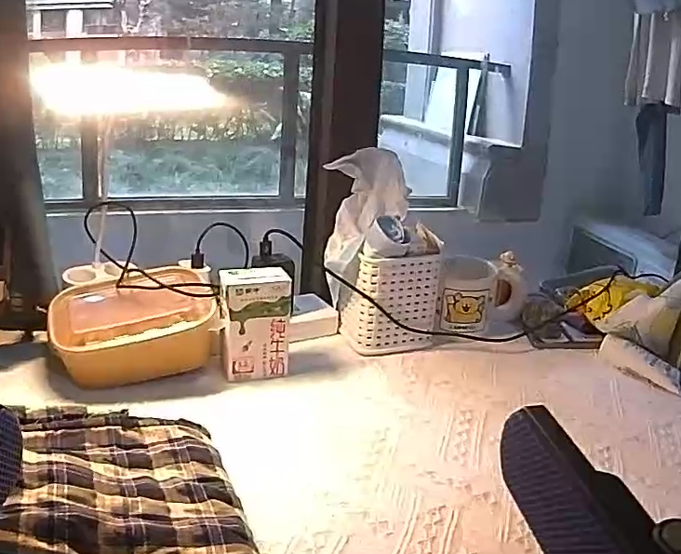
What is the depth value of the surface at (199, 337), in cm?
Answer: 52.8 centimetres
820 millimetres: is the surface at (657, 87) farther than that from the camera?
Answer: Yes
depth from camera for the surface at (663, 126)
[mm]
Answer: 1823 millimetres
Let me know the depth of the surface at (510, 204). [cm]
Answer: 238.4 centimetres
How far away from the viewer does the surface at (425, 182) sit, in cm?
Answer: 251.7 centimetres
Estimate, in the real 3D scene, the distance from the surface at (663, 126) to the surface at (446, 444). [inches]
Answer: 73.5 inches
